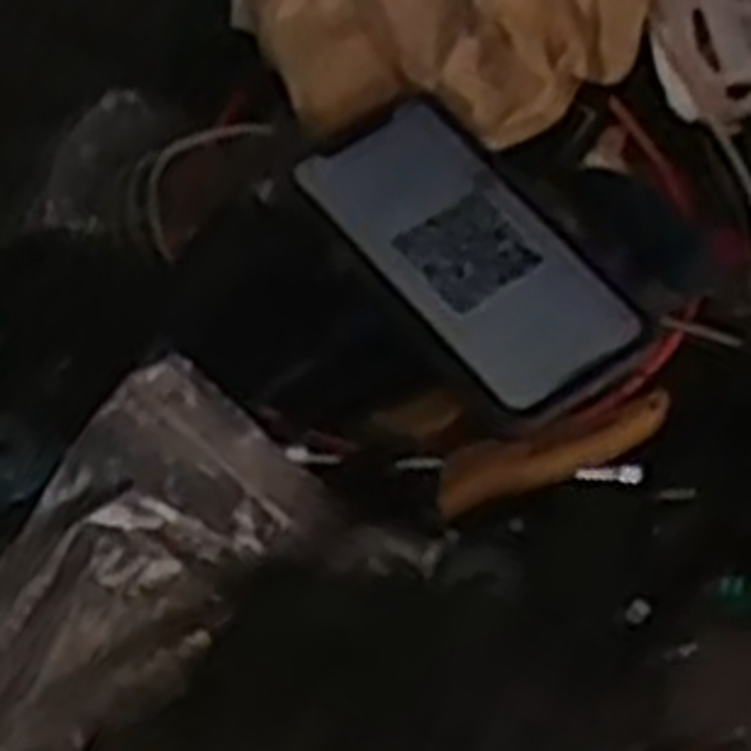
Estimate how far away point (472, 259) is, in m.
0.679
